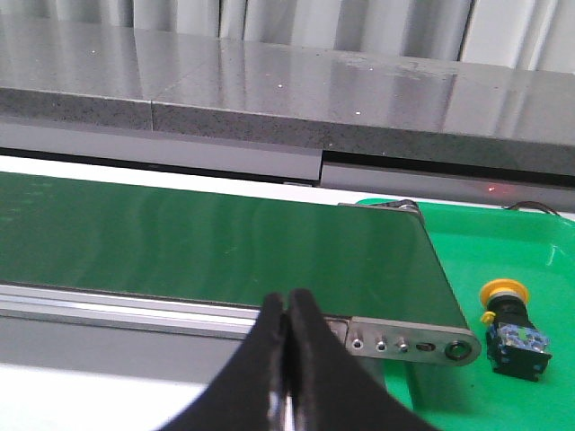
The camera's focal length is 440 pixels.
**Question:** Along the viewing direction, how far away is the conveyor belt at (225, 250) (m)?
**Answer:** About 0.324 metres.

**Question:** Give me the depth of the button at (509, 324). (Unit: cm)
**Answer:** About 33.5 centimetres.

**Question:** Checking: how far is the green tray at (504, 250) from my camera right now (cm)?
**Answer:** About 48.3 centimetres.

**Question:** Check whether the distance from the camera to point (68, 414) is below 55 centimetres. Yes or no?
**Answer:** Yes.

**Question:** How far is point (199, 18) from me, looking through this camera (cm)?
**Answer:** About 105.6 centimetres.

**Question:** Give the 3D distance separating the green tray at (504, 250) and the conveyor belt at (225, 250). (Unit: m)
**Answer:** About 0.323 metres.

